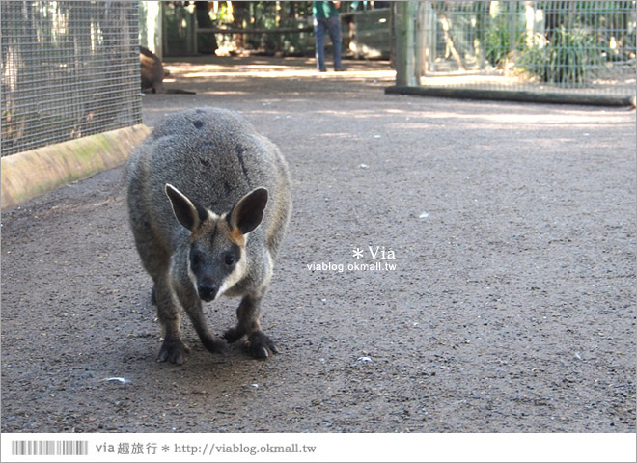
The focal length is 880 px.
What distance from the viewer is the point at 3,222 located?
6836 millimetres

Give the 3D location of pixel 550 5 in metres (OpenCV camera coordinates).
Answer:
(3.97, -3.87, 15.03)

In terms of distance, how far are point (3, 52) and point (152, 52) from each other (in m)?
8.95

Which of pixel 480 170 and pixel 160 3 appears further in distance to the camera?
pixel 160 3

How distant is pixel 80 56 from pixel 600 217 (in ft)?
16.8

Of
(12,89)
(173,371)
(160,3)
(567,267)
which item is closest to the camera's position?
(173,371)

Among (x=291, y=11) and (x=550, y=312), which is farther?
(x=291, y=11)

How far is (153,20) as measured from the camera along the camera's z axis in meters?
16.6

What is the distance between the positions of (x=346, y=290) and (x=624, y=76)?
37.5ft

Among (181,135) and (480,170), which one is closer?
(181,135)

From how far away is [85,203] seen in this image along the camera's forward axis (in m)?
7.46

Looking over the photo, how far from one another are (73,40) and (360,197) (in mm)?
3237

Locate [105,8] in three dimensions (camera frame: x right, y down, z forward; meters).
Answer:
(-2.17, -2.28, 8.97)

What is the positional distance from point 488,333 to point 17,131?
192 inches

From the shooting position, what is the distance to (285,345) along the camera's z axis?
4.46 metres

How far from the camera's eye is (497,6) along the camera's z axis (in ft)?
54.0

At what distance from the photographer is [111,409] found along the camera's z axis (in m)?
3.67

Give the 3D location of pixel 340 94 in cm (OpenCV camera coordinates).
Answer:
(38, -240, 1535)

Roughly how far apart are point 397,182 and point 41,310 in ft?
13.0

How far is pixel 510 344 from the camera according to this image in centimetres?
438

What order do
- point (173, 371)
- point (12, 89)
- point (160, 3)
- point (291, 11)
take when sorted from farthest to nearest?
point (291, 11) > point (160, 3) > point (12, 89) > point (173, 371)

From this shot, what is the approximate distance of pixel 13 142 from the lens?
7.57 m

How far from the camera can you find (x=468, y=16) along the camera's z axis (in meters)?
16.3
